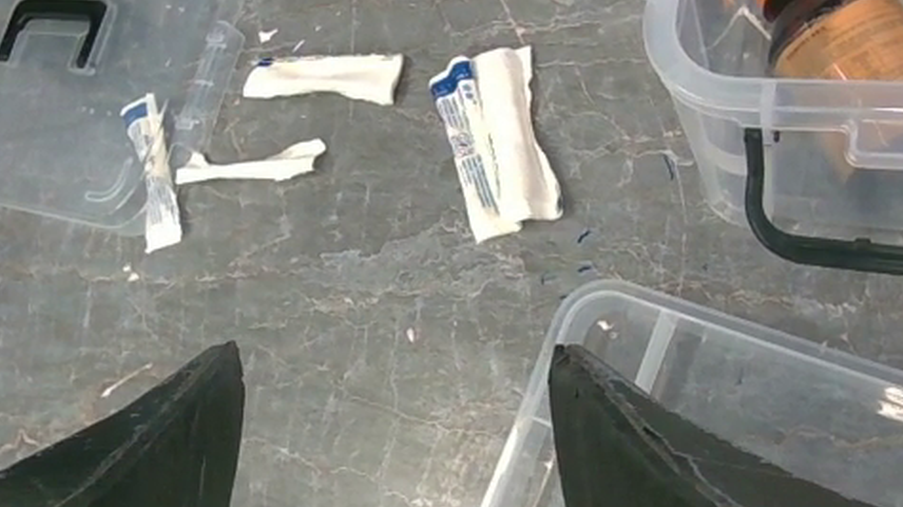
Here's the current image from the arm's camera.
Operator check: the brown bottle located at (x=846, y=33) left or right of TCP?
right
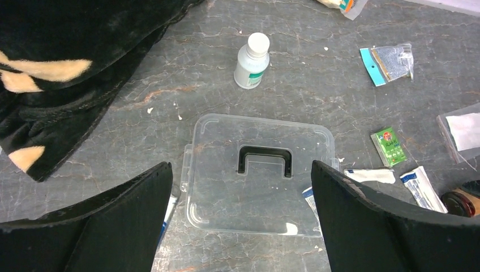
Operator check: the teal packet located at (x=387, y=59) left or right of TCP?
right
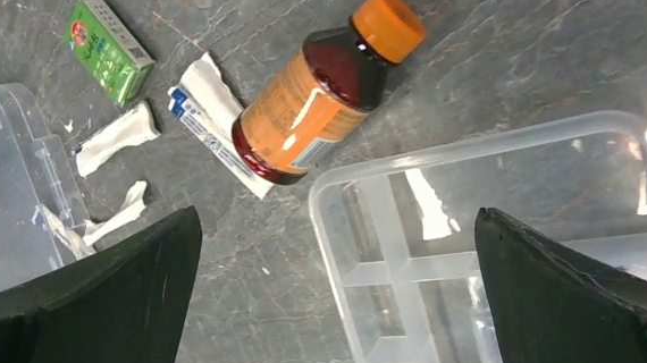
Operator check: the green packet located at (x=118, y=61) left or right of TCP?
left
